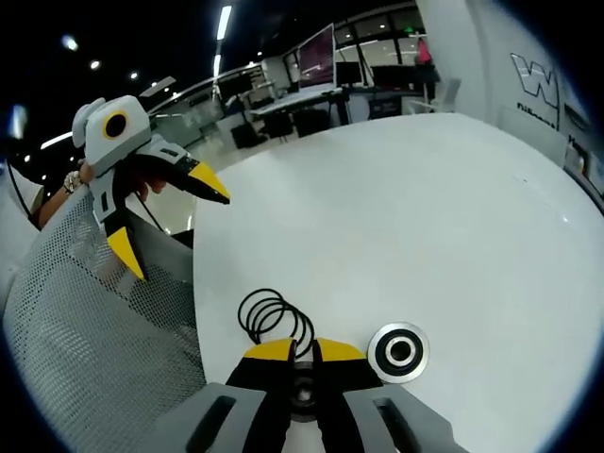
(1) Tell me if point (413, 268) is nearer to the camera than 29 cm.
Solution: yes
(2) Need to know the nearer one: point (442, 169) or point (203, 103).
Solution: point (442, 169)
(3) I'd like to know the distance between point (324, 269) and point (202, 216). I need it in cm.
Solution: 24
